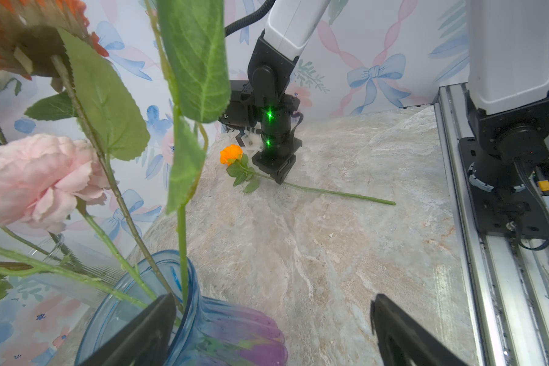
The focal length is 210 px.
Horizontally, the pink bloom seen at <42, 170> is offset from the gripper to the left.
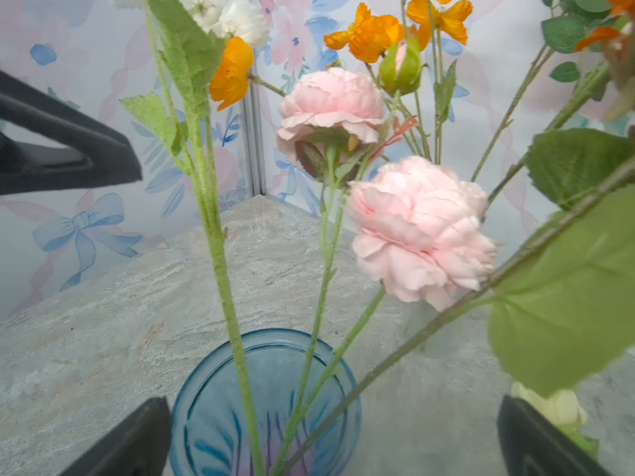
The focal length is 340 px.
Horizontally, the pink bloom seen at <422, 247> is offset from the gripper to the right.
